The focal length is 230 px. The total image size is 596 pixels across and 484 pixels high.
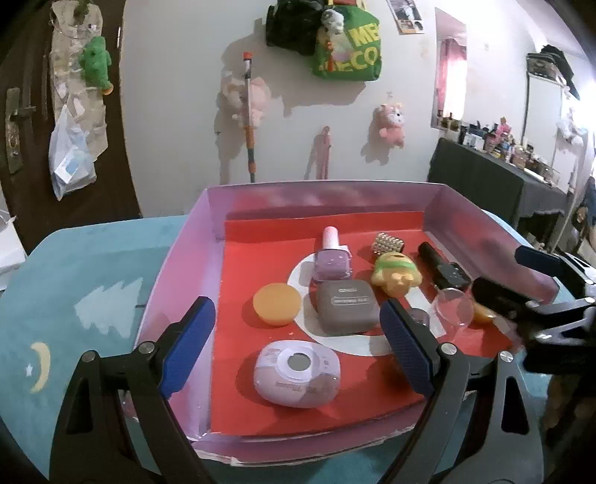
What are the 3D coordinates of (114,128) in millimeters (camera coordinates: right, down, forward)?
(-889, -535, 763)

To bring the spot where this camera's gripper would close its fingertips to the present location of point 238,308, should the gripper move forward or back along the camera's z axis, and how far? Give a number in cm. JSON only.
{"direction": "forward", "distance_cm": 5.3}

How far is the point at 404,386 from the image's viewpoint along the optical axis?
122mm

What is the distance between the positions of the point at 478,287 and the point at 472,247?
0.16 m

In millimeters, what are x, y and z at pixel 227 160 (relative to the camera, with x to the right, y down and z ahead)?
(-350, -391, 1089)

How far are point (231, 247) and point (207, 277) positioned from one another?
53 millimetres

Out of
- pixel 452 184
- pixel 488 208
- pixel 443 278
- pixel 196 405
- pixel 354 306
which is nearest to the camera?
pixel 196 405

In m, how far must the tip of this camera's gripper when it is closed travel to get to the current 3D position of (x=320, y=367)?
0.04

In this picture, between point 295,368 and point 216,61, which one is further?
point 216,61

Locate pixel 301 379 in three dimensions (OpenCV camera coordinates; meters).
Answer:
(0.003, 0.078, 0.108)

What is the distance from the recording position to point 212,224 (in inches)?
9.63

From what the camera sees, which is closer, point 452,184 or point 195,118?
point 195,118

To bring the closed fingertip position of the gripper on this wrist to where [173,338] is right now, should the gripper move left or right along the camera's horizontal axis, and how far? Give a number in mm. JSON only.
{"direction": "left", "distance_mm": 48}

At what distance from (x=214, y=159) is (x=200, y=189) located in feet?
0.61

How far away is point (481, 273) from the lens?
0.21 m

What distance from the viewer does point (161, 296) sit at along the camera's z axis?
11.3 centimetres

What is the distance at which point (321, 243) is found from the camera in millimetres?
259

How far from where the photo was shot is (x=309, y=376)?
11.0 centimetres

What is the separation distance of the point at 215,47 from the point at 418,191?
1091 millimetres

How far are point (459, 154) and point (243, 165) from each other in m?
1.23

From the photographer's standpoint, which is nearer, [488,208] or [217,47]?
[217,47]

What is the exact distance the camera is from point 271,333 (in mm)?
165

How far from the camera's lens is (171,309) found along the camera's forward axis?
0.398 ft

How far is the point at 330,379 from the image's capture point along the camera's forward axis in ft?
0.36

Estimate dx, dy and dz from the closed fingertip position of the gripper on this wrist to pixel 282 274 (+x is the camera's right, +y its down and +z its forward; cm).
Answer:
(-1.3, 0.1, 8.9)

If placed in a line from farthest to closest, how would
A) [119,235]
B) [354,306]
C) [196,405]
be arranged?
1. [119,235]
2. [354,306]
3. [196,405]

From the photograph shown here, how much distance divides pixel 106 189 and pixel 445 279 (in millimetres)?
1200
